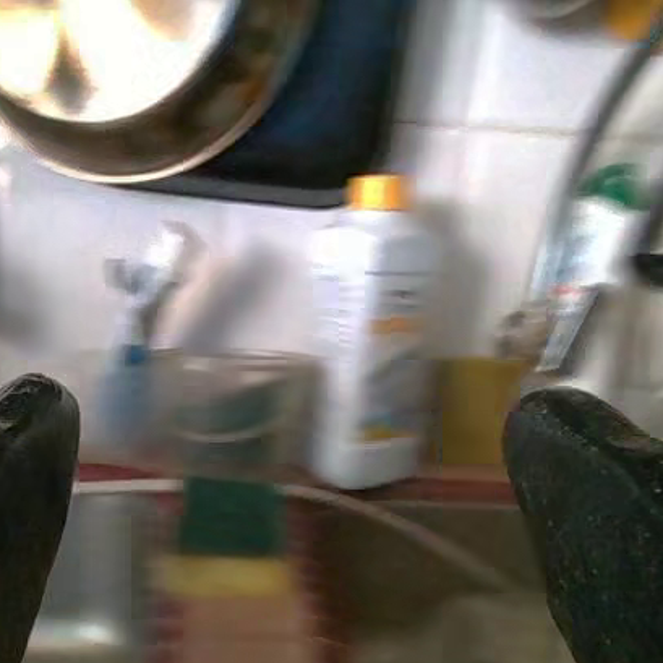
Give me the longest visible dimension of the white bottle at <373, 337>.
(1) 22 cm (2) 11 cm (3) 15 cm
1
I'm curious how wide the white bottle at <373, 337> is.
(1) 3 cm (2) 7 cm (3) 2 cm (4) 5 cm
2
I'm wondering how far the white bottle at <373, 337> is from the hanging pan at <124, 70>.
(1) 16 cm (2) 24 cm
2
